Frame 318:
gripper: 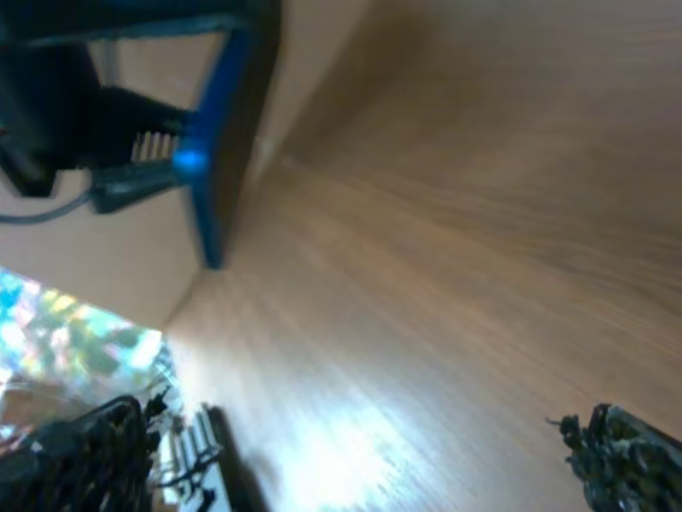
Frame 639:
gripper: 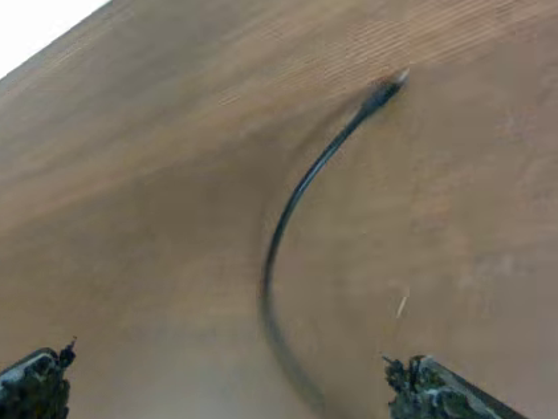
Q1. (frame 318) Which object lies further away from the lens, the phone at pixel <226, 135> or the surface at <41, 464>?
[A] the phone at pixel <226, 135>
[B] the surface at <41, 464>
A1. A

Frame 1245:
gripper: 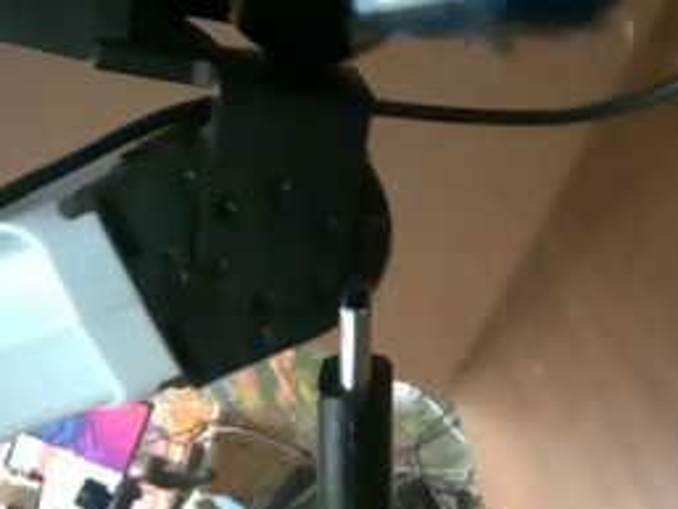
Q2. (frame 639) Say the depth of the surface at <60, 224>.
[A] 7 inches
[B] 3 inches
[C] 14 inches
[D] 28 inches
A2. C

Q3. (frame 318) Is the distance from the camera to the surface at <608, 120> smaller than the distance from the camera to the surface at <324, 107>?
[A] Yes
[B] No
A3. A

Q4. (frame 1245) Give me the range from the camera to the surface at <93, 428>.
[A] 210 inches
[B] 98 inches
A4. B

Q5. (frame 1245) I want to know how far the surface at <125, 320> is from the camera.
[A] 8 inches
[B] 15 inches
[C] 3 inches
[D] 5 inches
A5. A

